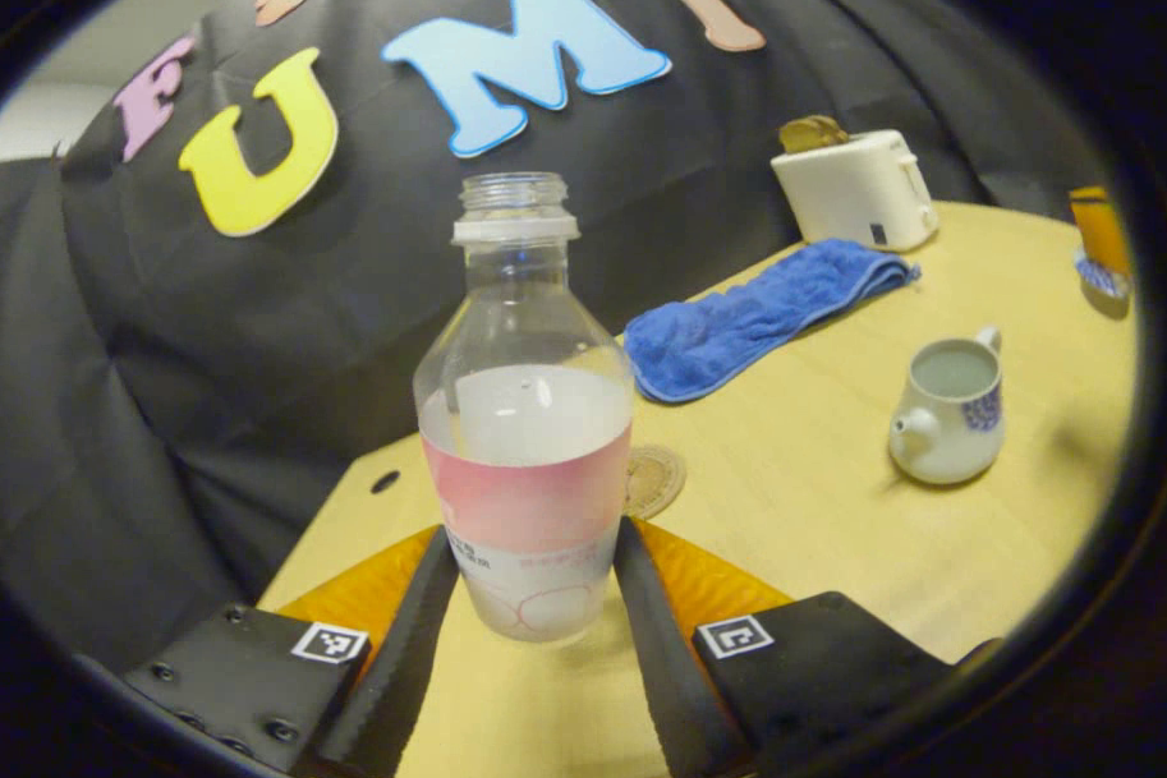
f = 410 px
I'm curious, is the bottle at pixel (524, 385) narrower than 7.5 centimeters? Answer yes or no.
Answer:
Yes.
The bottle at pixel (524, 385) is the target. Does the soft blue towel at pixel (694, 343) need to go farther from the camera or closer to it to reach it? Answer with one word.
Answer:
Closer.
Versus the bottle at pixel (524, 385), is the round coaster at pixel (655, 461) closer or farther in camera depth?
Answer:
Farther.
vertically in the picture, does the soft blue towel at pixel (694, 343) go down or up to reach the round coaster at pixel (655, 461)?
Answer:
Down.
